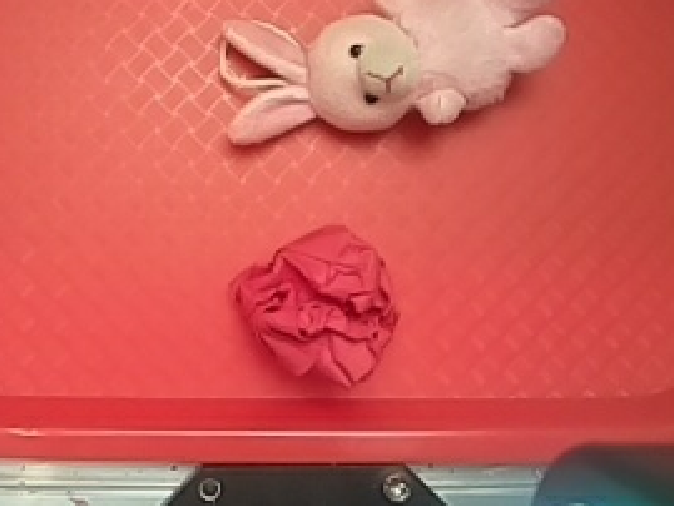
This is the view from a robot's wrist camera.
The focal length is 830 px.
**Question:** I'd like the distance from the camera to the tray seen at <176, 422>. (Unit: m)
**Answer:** 0.268m

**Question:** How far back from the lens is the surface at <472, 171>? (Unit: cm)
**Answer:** 29.5cm

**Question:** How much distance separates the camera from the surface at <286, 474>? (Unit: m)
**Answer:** 0.274m

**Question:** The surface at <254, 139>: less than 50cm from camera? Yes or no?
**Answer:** yes

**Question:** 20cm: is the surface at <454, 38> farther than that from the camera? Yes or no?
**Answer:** yes

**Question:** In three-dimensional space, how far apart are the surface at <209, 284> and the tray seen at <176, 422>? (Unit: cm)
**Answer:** 4.7cm

